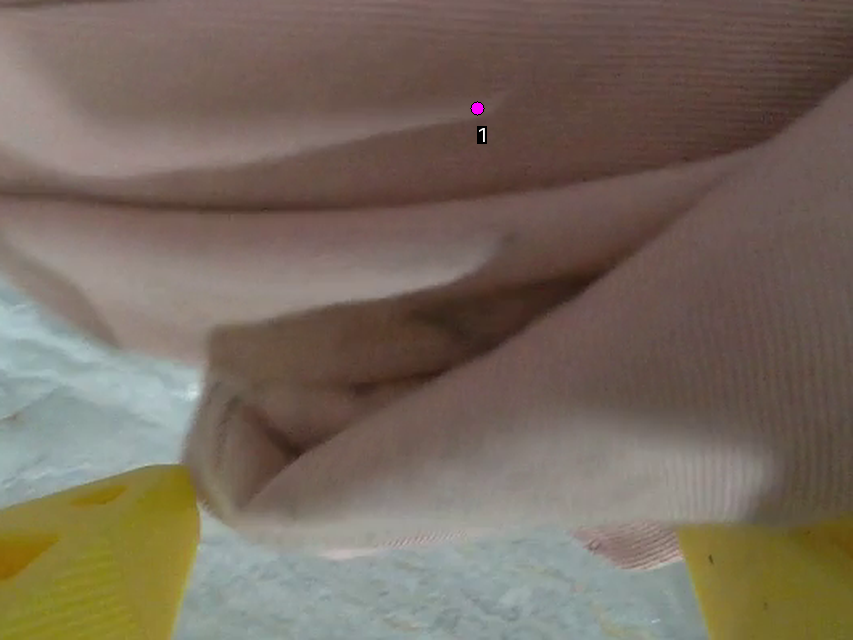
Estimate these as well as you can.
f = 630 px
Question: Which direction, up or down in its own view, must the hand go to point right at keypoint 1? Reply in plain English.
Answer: Looks like up.

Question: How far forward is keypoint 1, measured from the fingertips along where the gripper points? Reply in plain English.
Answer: 0.025 metres.

